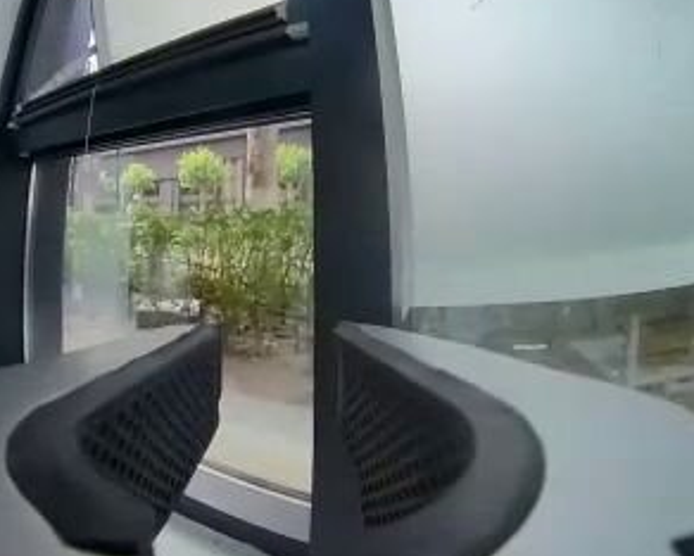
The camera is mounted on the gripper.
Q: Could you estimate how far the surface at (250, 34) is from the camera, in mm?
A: 368 millimeters
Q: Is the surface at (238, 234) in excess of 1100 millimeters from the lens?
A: No
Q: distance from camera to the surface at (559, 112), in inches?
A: 14.2 inches
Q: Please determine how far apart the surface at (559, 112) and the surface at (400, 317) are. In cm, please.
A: 28.7 centimeters
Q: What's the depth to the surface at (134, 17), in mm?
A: 600 millimeters
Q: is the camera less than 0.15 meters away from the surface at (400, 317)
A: No
